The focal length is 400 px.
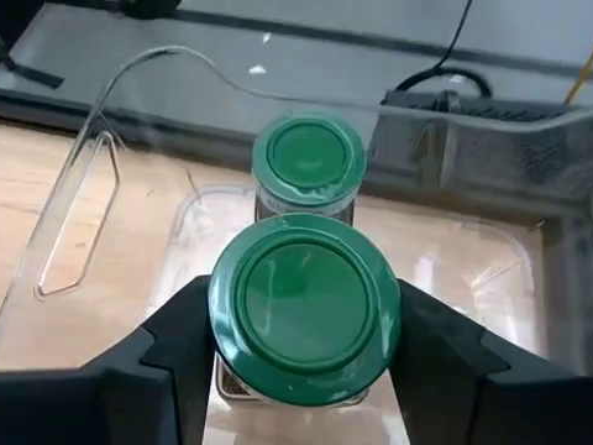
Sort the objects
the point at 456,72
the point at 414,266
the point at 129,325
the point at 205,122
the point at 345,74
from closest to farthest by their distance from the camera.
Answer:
the point at 129,325 → the point at 414,266 → the point at 205,122 → the point at 456,72 → the point at 345,74

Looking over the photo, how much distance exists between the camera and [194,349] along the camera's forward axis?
6.8cm

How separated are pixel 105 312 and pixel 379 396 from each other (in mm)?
169

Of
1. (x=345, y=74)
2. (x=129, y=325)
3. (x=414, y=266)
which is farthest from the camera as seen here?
(x=345, y=74)

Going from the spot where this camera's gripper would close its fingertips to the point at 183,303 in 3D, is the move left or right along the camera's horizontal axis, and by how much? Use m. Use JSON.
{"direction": "left", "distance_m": 0.026}

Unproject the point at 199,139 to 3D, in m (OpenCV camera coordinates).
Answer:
(-0.068, -0.058, 0.277)

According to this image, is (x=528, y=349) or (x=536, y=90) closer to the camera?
(x=528, y=349)

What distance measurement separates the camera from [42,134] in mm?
292

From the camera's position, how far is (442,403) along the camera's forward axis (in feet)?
0.242

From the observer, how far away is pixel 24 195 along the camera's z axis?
0.269 metres

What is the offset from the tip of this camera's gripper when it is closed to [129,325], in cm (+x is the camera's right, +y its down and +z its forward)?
(-10.3, 4.3, 12.5)

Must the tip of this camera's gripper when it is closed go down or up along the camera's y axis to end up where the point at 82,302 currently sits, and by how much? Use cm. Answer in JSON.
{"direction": "down", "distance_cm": 3.1}

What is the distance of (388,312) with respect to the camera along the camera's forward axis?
0.085 m

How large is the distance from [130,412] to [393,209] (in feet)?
0.811

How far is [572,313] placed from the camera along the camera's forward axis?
0.236 metres

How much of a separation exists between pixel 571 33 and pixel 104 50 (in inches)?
73.26

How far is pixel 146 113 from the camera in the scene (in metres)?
0.286

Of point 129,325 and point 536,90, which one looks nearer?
point 129,325

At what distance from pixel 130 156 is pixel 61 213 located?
2.47 inches

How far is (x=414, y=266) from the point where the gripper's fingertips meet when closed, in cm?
16.5

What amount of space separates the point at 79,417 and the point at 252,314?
4.8 centimetres

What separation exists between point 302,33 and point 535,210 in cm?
153.2

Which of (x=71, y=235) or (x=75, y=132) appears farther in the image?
(x=75, y=132)

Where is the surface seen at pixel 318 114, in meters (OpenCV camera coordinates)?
(0.009, -0.045, 0.168)

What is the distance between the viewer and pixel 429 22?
1.664 meters

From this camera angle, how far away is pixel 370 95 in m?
1.462

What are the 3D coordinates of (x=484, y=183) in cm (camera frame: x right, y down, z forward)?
(11.8, -2.5, 26.3)
